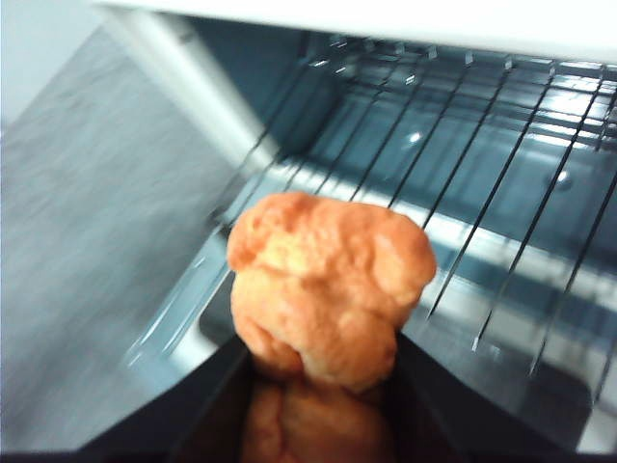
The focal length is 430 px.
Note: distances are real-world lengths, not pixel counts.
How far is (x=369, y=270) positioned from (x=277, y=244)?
0.021 m

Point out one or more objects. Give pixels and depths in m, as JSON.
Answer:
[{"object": "bread", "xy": [323, 284], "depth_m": 0.093}, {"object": "rack", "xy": [463, 193], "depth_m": 0.285}]

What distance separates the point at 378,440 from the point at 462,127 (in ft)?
0.864

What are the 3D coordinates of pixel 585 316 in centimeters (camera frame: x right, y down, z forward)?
(14.2, 4.6, 23.1)

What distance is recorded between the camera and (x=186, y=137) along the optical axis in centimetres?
47.4

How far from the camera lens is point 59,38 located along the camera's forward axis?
67.2 cm

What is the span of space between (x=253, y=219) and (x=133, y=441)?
5.0 centimetres

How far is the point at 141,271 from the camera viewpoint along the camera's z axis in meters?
0.406

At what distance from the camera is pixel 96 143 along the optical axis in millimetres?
539

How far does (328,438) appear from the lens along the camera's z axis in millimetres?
88

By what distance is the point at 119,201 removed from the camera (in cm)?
46.8

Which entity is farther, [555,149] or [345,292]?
[555,149]

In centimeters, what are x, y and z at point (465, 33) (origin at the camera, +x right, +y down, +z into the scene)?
(3.7, -4.9, 10.9)

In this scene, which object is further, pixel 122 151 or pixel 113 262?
pixel 122 151

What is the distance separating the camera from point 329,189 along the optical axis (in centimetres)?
31.4

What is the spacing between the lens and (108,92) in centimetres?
58.9

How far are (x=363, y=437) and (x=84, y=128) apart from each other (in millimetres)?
596

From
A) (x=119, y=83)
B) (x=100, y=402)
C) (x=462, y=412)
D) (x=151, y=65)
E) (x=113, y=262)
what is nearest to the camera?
(x=462, y=412)
